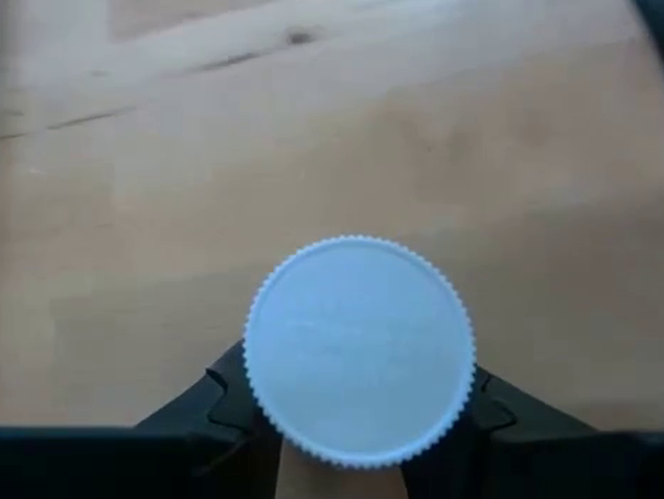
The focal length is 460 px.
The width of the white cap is three centimetres.
